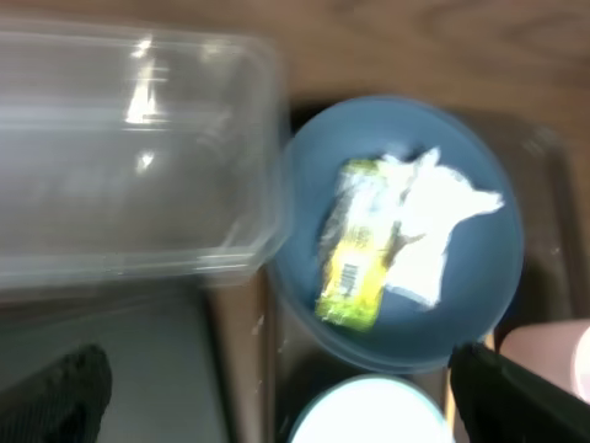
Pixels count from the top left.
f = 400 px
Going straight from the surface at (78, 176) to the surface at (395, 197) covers twenty-four centimetres.
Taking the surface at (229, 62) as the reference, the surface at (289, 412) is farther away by four centimetres.
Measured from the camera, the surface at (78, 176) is twenty-nine centimetres away.
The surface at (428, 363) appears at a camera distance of twenty-seven centimetres.
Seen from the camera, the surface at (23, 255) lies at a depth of twenty-seven centimetres.
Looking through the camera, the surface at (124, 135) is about thirty centimetres away.
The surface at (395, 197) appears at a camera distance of thirty-two centimetres.
